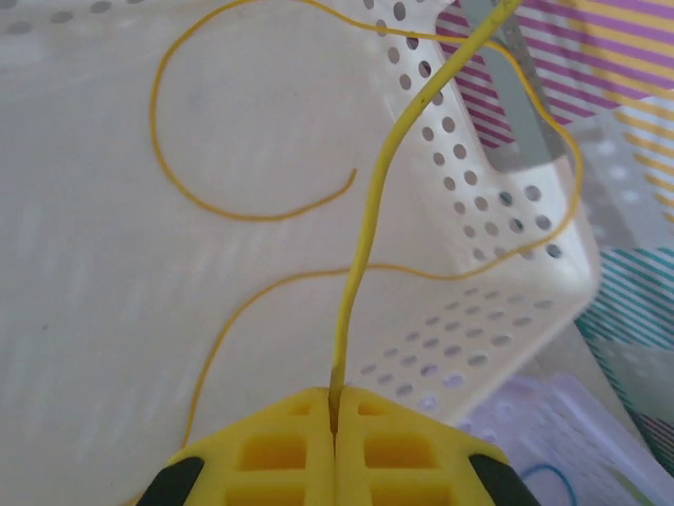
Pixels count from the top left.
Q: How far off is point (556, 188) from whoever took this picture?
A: The photo places point (556, 188) at a depth of 182 mm.
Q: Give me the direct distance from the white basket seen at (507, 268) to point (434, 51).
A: Going straight from the white basket seen at (507, 268) to point (434, 51) covers 120 mm.
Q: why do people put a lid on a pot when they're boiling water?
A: it keeps the heat in so the water boils faster.
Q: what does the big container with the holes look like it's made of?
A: it looks like it's made of white plastic.
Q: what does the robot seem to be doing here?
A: picking up a yellow cable
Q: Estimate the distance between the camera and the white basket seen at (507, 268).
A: Looking through the camera, the white basket seen at (507, 268) is about 208 mm away.
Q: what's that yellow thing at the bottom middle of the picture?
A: it's the pair of gripper fingers, pressed together.
